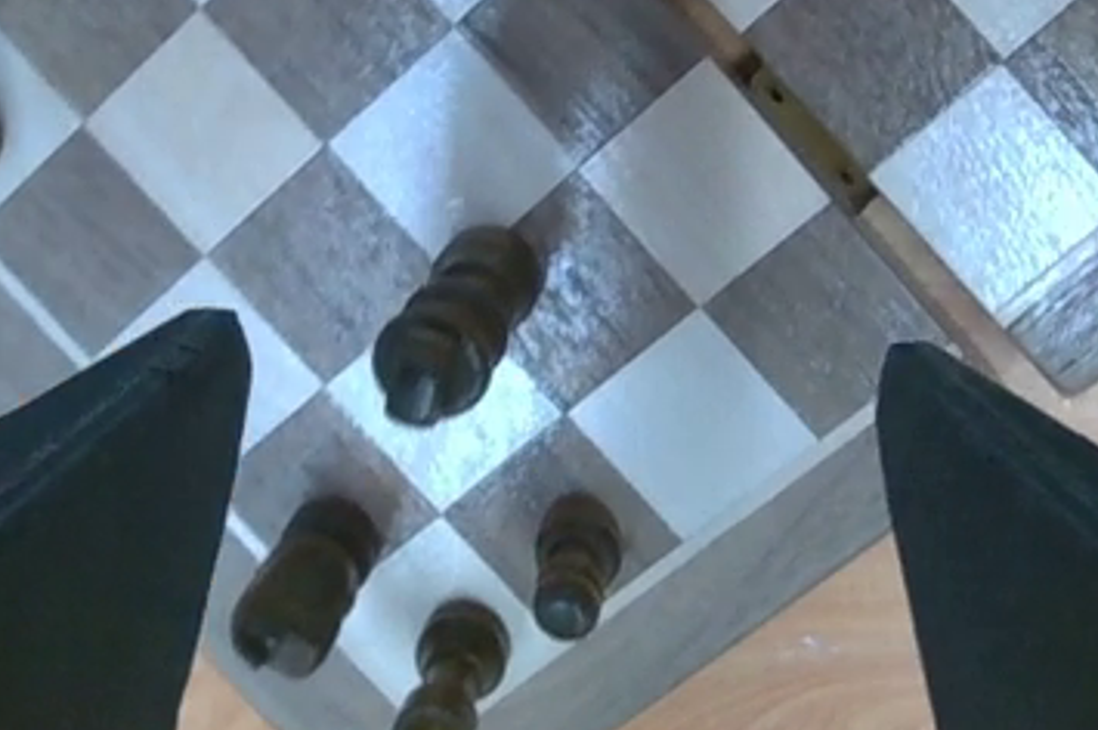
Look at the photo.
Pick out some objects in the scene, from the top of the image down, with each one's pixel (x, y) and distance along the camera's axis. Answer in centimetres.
1. black chess piece: [437, 357], 17.4 cm
2. black chess piece: [579, 555], 22.1 cm
3. black chess piece: [289, 620], 20.6 cm

